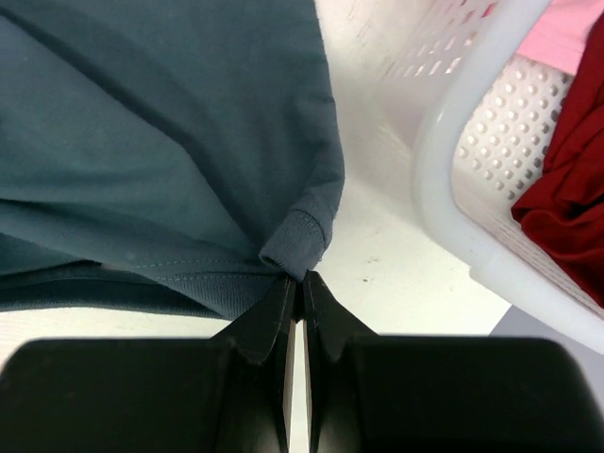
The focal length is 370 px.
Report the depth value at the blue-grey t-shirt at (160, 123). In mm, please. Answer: 176 mm
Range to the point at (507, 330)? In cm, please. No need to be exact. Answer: 36 cm
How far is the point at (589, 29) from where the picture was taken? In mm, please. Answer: 224 mm
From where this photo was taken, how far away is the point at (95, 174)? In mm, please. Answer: 169 mm
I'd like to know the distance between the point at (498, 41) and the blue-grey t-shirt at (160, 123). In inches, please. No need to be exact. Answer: 6 in
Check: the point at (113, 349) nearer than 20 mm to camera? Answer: no
